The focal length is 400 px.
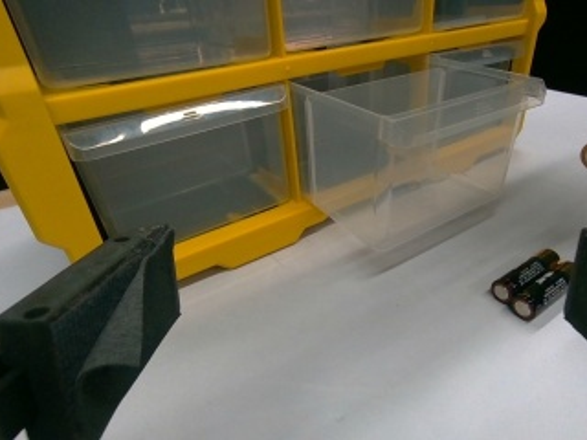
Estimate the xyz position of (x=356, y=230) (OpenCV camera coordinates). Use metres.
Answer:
(0.039, 0.006, 0.242)

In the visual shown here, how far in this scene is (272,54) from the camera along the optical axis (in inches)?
8.98

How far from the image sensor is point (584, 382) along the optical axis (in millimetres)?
166

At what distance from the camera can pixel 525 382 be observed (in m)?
0.170

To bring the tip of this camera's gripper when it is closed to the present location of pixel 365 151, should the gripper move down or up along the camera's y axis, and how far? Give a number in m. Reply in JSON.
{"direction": "up", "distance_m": 0.044}

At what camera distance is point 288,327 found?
0.215 m

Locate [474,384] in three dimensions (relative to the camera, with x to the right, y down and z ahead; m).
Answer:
(0.082, 0.074, 0.173)

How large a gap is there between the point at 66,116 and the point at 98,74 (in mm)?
24

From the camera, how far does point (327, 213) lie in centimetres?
26.2

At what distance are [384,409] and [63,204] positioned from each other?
0.562ft

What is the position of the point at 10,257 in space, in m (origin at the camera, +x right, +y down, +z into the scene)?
(-0.200, 0.027, 0.300)

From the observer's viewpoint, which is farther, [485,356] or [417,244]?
[417,244]

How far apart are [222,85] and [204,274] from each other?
0.118m

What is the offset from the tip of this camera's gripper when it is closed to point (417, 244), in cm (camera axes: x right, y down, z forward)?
(6.5, 0.9, 15.6)

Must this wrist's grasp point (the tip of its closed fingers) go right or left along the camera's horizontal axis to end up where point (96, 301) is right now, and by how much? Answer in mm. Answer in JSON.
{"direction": "left", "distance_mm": 52}

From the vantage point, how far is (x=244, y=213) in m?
0.264

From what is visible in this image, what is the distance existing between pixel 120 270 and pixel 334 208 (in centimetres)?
19.0

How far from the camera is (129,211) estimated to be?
222 millimetres

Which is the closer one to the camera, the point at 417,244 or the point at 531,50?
the point at 417,244

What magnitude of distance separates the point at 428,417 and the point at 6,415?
0.153m

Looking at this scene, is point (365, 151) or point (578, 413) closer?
point (578, 413)

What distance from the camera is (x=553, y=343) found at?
0.185 m

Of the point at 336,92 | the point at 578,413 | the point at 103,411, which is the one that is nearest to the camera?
the point at 103,411

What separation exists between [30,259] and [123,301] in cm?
27.1

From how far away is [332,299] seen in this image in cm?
23.0

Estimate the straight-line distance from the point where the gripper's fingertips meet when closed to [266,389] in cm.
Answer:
10.5

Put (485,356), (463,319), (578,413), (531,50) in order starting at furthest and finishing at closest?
1. (531,50)
2. (463,319)
3. (485,356)
4. (578,413)
